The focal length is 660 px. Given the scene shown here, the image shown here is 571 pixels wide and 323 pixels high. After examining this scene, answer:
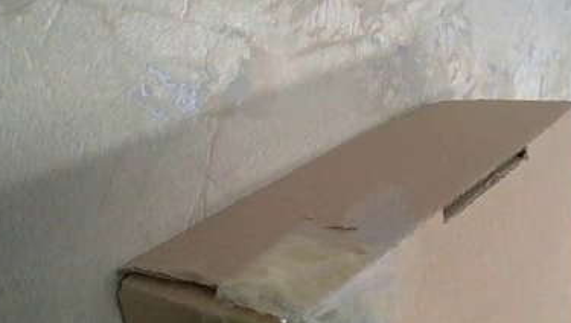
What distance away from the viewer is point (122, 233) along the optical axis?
0.17m

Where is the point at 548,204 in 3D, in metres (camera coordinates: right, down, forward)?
(0.093, 0.015, 0.229)

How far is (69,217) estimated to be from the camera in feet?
0.51

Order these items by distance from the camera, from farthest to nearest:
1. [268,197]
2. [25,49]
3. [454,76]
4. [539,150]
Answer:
[454,76] → [539,150] → [268,197] → [25,49]

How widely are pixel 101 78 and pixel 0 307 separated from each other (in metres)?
0.06

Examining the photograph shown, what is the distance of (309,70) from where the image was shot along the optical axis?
0.742 ft

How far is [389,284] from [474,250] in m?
0.04

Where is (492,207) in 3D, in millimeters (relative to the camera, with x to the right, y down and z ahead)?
(61, 14, 191)

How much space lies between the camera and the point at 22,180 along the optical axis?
146 mm

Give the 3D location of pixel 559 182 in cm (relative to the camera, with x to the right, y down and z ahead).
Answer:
(10.0, 0.8, 23.8)

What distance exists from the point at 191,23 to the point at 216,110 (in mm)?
25

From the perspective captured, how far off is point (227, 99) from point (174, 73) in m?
0.02

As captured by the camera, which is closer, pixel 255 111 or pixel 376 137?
pixel 255 111

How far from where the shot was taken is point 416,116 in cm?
27.0

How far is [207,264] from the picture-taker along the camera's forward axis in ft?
0.51

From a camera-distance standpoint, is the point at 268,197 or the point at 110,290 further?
the point at 268,197

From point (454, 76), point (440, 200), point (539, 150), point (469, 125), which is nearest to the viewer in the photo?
point (440, 200)

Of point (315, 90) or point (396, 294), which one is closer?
point (396, 294)

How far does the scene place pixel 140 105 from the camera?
6.74 inches

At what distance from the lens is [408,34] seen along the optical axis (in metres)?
0.28

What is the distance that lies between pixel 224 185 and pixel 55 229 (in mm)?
57

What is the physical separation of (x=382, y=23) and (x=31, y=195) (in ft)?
0.53

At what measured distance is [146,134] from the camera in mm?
173
